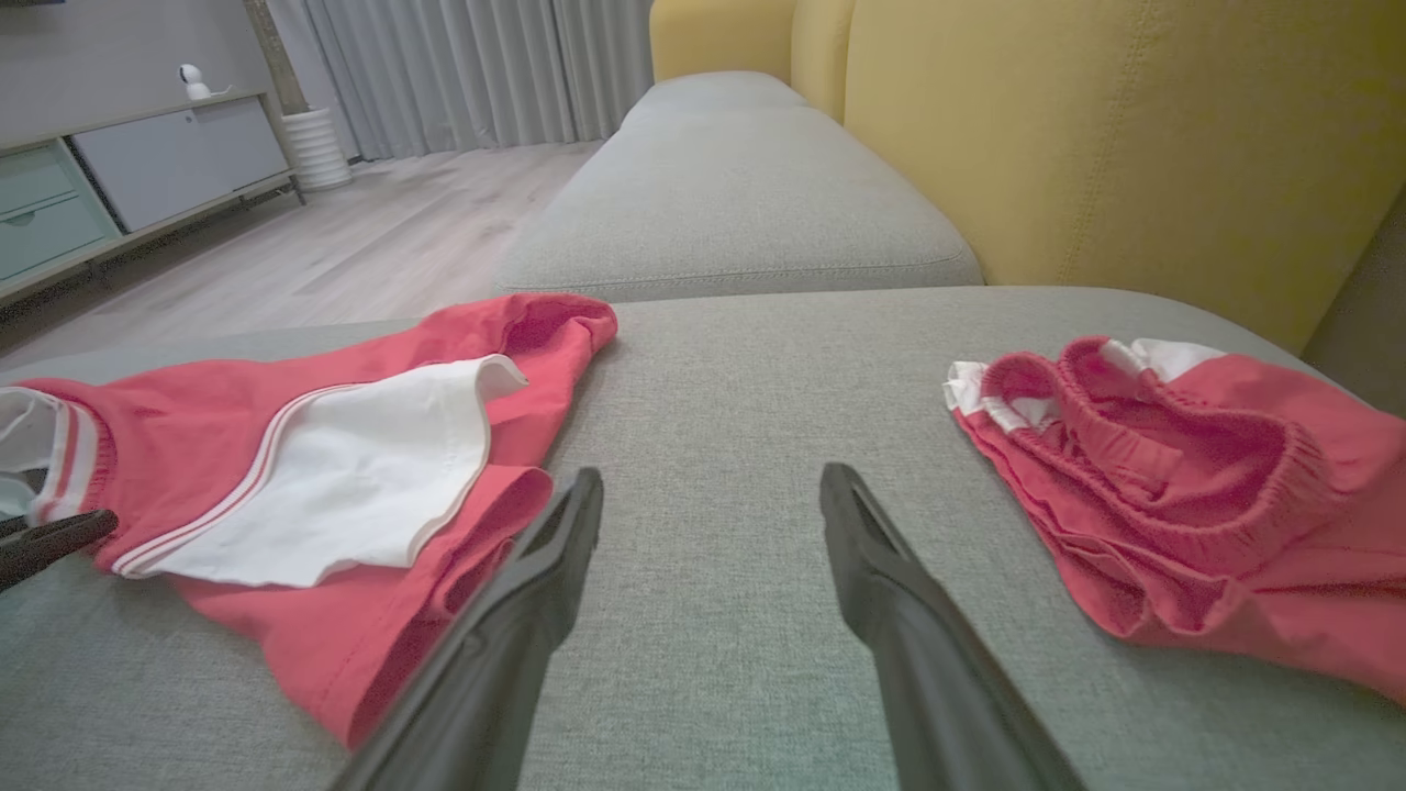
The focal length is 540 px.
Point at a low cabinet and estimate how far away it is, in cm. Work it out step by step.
Position in the image: (132, 166)
Endpoints: (114, 119), (149, 240)
Apparent size = sqrt((149 - 114)**2 + (240 - 119)**2) = 126 px
Actual size ~ 39.8 cm
Depth = focal length * actual size / apparent size = 540 * 39.8 / 126 = 170.6 cm
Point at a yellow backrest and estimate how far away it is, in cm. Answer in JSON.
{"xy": [1098, 133], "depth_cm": 43.6}
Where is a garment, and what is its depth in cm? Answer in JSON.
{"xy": [220, 438], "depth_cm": 25.1}
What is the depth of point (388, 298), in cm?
149.1
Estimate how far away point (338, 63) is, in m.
3.188
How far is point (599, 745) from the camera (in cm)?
15.5
